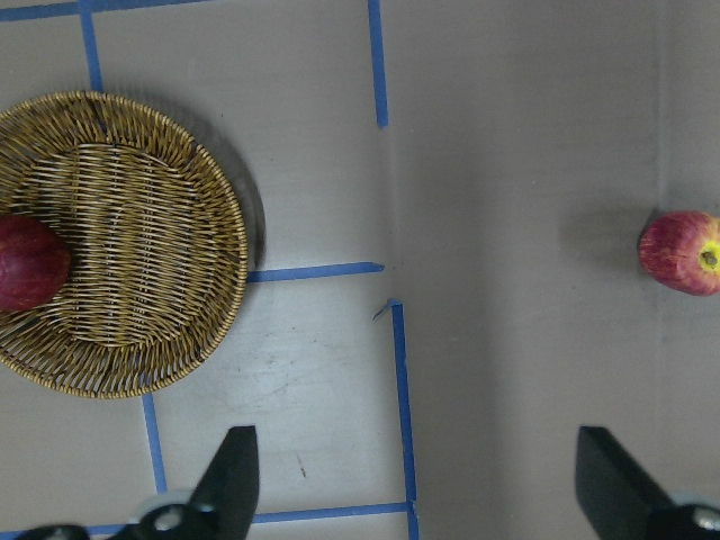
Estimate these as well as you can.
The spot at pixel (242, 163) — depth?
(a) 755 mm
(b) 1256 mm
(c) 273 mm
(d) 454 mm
(d)
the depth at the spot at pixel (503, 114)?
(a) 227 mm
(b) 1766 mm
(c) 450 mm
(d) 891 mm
(c)
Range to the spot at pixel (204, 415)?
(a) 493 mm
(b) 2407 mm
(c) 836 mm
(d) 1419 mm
(a)
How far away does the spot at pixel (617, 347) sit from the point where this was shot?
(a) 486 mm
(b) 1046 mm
(a)
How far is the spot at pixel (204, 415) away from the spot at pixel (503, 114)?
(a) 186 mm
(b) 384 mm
(b)
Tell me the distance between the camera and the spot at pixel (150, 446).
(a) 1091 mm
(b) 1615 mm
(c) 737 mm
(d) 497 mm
(d)
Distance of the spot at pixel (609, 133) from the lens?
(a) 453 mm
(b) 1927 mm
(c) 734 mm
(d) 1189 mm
(a)
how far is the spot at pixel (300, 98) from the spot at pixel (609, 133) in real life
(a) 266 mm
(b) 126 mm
(a)
